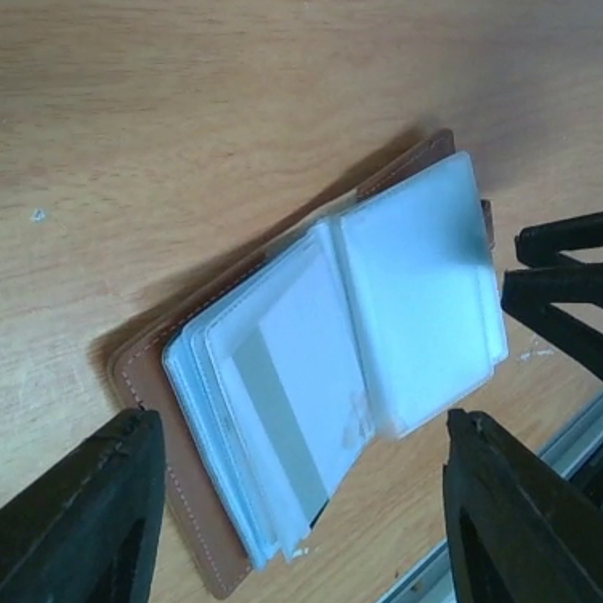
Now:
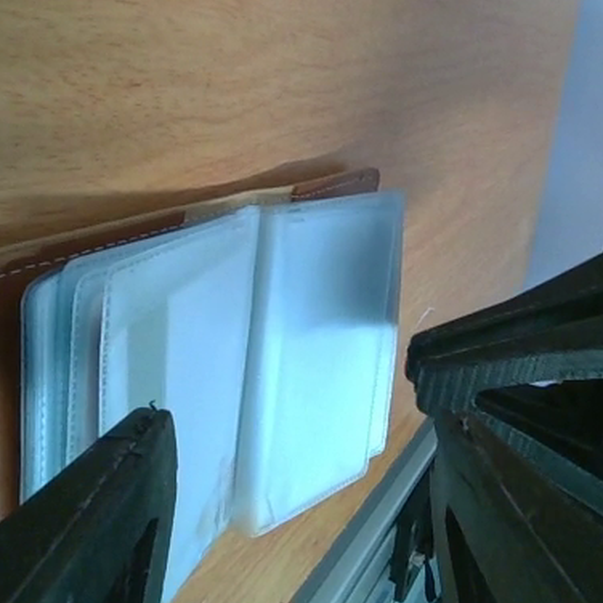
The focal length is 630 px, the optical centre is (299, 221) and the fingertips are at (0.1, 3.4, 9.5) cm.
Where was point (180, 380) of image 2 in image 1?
[291, 368]
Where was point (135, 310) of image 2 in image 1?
[233, 343]
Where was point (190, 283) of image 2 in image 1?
[274, 305]
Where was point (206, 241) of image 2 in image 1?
[280, 272]
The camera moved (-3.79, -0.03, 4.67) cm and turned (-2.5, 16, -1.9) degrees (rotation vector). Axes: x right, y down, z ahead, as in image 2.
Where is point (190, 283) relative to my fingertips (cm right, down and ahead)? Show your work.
Match in image 1: (274, 305)
Lens distortion: small
Without the rotation = (274, 305) rotated by (2.5, -16, 1.9) degrees = (89, 277)
Disparity in x = 89 − 190 = -101 px
Pixels from centre = 89 − 299 = -210 px
Depth = (focal length × move right − pixels from centre × move ahead) / disparity = (630 × (-3.79) − (-210) × 4.67) / (-101) = (-2387.7 − (-980.7)) / (-101) = -1407 / (-101) = 13.9 cm
Right of the camera = (x − centre x) × depth / focal length = (190 − 299) × 13.9 / 630 = -2.4 cm
Down from the camera = (y − centre y) × depth / focal length = (283 − 221) × 13.9 / 630 = 1.4 cm
Offset = (right, down, depth) − fingertips = (-2.4, 1.4, 13.9) − (0.1, 3.4, 9.5) = (-2.5, -2.0, 4.4) cm
Is that point where the fingertips would close? no
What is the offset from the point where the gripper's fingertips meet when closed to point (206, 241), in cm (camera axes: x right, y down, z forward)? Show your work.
Match in image 1: (280, 272)
Lens distortion: small
Without the rotation = (280, 272) rotated by (2.5, -16, 1.9) degrees = (97, 242)
Disparity in x = 97 − 206 = -109 px
Pixels from centre = 97 − 299 = -202 px
Depth = (focal length × move right − pixels from centre × move ahead) / disparity = (630 × (-3.79) − (-202) × 4.67) / (-109) = (-2387.7 − (-943.34)) / (-109) = -1444.36 / (-109) = 13.3 cm
Right of the camera = (x − centre x) × depth / focal length = (206 − 299) × 13.3 / 630 = -2.0 cm
Down from the camera = (y − centre y) × depth / focal length = (241 − 221) × 13.3 / 630 = 0.4 cm
Offset = (right, down, depth) − fingertips = (-2.0, 0.4, 13.3) − (0.1, 3.4, 9.5) = (-2.1, -3.0, 3.8) cm
Is that point where the fingertips would close? no
